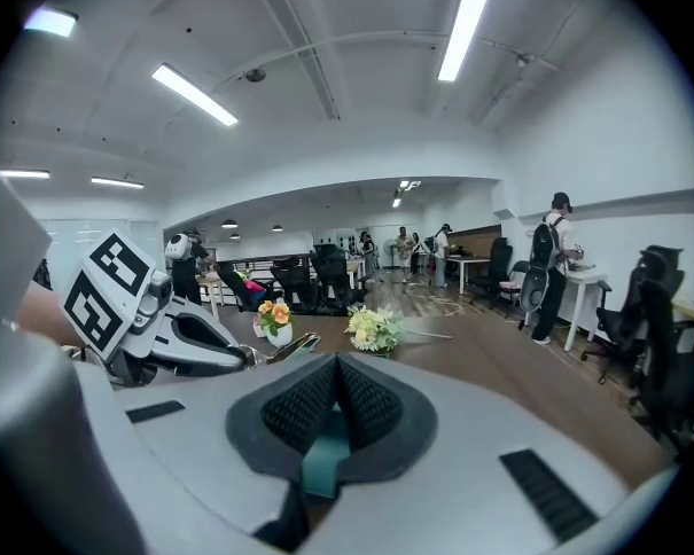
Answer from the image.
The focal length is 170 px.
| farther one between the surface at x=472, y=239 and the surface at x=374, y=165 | The surface at x=472, y=239 |
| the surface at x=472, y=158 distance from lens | 2.06 metres |
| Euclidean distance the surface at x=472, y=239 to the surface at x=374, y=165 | 2.95 metres |
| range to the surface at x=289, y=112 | 2.25 metres |
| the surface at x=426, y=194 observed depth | 4.64 metres |
